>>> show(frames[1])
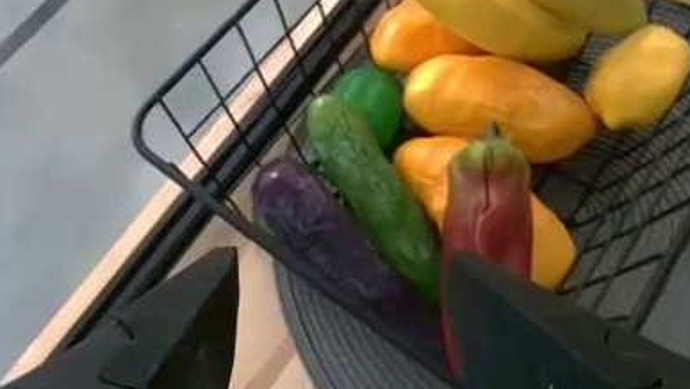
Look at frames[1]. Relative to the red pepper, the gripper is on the left.
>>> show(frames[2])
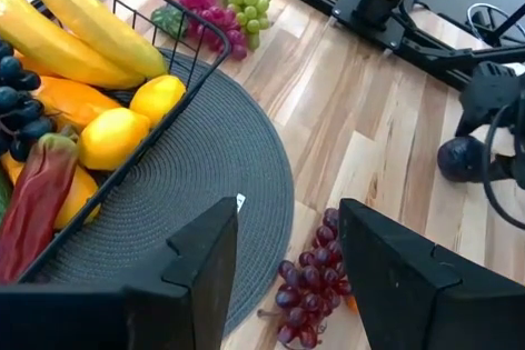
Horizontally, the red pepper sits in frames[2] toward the left.
